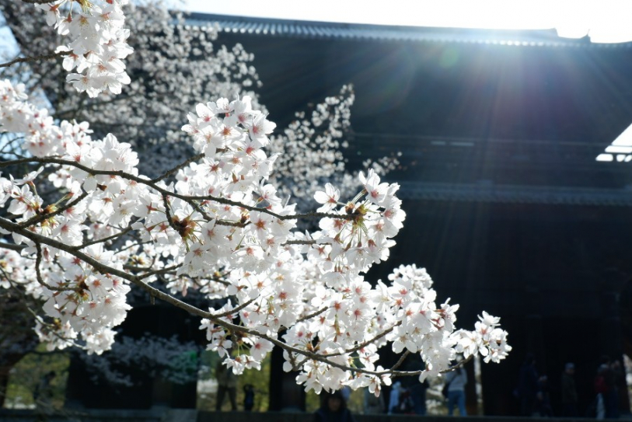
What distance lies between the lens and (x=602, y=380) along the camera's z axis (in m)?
10.2

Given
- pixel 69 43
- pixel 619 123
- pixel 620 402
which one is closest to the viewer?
pixel 69 43

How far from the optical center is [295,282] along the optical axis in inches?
106

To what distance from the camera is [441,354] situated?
8.68 feet

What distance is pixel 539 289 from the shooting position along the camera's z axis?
41.4 feet

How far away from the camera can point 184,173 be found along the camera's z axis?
2.88 meters

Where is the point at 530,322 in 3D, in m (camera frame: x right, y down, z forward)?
(4.31, 2.24, 12.30)

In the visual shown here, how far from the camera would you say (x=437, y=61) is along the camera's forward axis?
43.8 ft

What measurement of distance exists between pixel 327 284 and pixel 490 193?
9506 millimetres

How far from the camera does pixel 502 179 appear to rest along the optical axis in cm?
1287

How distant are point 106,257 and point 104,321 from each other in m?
0.47

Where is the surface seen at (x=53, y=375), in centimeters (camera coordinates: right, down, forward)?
(-527, 331, 1234)

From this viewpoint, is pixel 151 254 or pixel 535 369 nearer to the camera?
pixel 151 254

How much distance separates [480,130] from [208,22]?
6.62 meters

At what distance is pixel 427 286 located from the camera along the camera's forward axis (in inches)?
124

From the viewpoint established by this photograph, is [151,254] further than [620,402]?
No

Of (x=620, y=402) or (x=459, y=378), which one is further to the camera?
(x=620, y=402)

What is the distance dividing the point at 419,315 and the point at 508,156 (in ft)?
36.3

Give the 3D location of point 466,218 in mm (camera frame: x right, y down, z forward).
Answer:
(2935, 151, 11924)

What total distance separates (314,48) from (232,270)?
36.0 ft

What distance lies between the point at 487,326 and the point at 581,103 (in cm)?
1251

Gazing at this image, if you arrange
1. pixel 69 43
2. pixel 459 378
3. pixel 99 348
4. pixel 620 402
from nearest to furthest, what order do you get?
pixel 69 43
pixel 99 348
pixel 459 378
pixel 620 402

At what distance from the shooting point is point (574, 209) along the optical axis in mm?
11762
